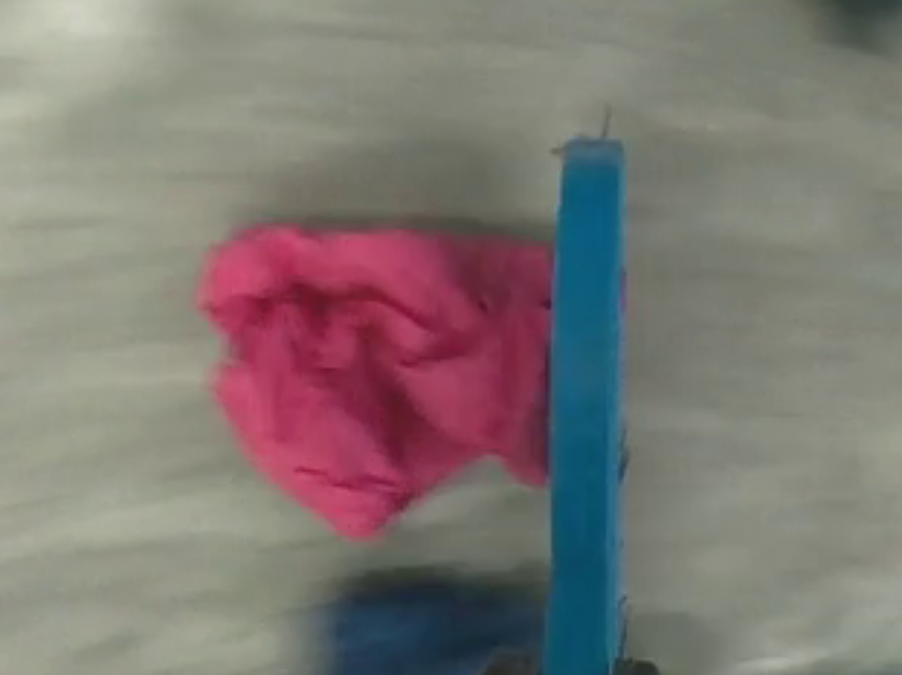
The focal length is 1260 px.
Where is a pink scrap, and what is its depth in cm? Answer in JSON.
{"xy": [384, 372], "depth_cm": 21.3}
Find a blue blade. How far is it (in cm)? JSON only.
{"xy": [581, 624], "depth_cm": 12.1}
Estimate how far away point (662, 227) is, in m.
0.240
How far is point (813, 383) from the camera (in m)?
0.266
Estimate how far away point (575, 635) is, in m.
0.122
